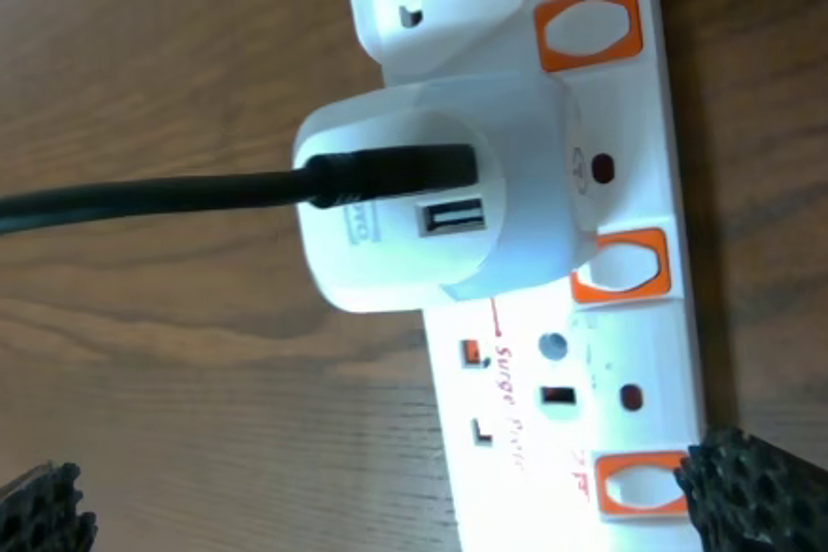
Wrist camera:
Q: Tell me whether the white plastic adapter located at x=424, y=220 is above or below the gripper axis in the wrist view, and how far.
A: Up by 2.8 centimeters
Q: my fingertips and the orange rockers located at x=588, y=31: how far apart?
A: Around 11.0 centimeters
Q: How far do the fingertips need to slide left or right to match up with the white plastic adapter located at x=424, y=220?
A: Right by 1.3 centimeters
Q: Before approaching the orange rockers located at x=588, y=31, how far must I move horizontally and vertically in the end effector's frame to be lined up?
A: Right by 5.0 centimeters, up by 6.4 centimeters
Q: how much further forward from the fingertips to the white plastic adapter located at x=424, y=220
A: Around 5.0 centimeters
